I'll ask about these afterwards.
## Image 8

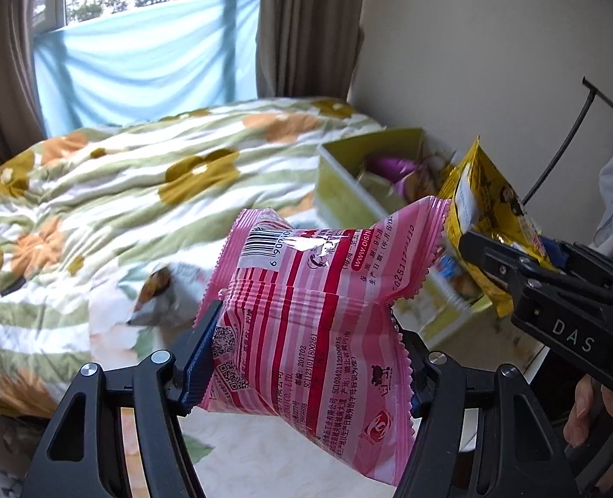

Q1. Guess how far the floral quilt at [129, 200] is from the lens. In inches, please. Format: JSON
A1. {"value_in": 27.3}

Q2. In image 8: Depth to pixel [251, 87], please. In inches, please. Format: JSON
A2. {"value_in": 48.4}

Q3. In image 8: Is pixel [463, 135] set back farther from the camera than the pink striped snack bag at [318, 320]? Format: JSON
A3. {"value": true}

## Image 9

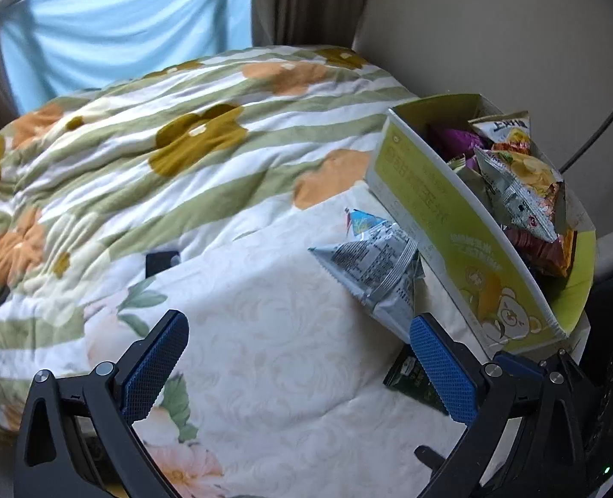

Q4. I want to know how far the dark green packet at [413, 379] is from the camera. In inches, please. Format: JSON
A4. {"value_in": 9.5}

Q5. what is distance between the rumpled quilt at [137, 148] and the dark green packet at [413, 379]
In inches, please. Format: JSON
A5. {"value_in": 31.2}

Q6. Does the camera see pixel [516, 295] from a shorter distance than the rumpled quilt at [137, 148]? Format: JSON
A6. {"value": true}

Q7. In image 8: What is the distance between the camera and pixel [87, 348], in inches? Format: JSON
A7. {"value_in": 10.9}

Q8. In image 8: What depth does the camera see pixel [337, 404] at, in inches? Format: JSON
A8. {"value_in": 3.0}

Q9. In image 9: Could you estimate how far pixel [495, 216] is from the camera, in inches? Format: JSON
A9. {"value_in": 9.1}

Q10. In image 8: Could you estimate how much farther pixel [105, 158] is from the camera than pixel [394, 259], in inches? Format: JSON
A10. {"value_in": 25.9}

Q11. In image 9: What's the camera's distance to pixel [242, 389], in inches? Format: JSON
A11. {"value_in": 8.9}

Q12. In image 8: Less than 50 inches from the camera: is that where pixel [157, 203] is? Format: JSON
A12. {"value": true}

